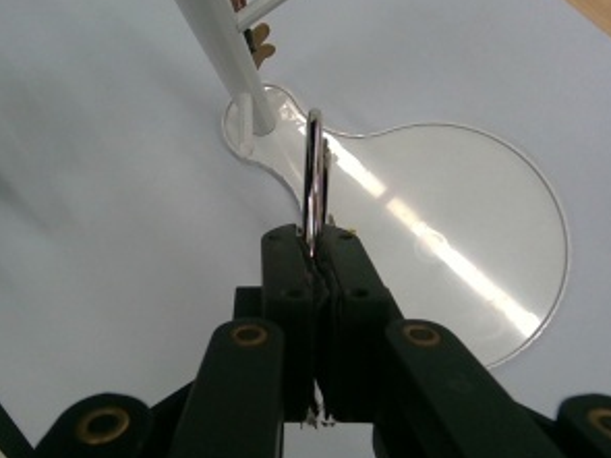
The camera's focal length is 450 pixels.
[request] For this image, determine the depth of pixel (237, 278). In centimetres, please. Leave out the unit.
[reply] 32.3
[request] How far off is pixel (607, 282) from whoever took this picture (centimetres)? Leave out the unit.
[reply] 30.4
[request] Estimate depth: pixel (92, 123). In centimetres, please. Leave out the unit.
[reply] 34.3
